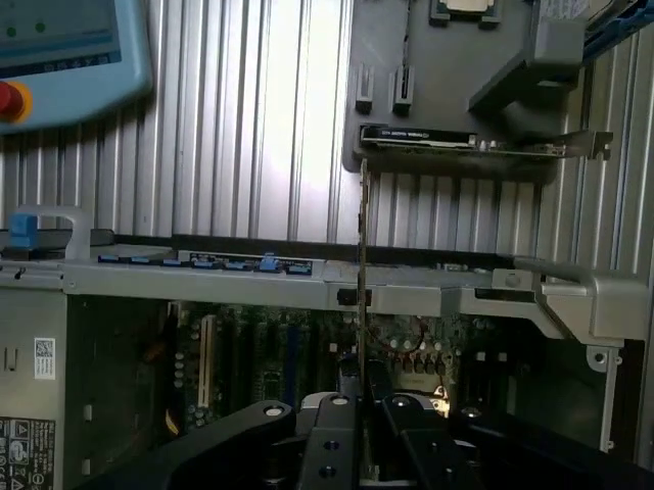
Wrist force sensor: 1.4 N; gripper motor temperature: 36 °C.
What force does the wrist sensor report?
The wrist sensor reports a force of 1.4 N.
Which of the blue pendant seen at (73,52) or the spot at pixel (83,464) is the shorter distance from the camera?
spot at pixel (83,464)
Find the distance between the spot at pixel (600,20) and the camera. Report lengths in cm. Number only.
27.0
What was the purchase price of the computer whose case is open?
The purchase price of the computer cannot be determined from the photograph.
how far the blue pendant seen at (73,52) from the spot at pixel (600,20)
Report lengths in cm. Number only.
42.7
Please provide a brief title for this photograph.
Robot gripper above an open computer case
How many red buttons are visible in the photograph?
There is one red button visible.
